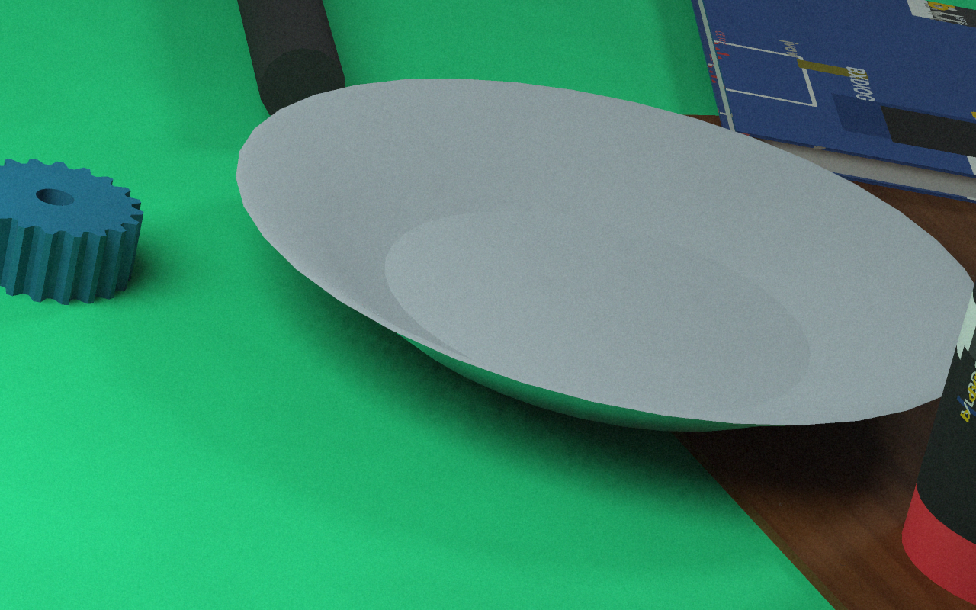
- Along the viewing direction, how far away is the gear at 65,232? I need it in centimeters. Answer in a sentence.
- It's 98.4 centimeters away.
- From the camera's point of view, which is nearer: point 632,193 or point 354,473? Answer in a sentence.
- It's point 354,473.
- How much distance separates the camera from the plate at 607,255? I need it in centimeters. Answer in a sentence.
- It's about 107.5 centimeters away.
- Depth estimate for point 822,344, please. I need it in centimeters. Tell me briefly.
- About 104.8 centimeters.
